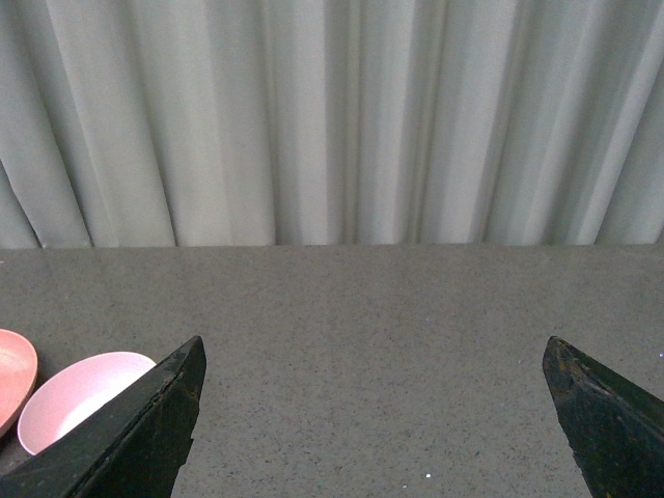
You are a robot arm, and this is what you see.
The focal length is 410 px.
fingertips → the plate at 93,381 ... 42.7 centimetres
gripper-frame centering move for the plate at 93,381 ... 25.6 centimetres to the left, 25.7 centimetres down
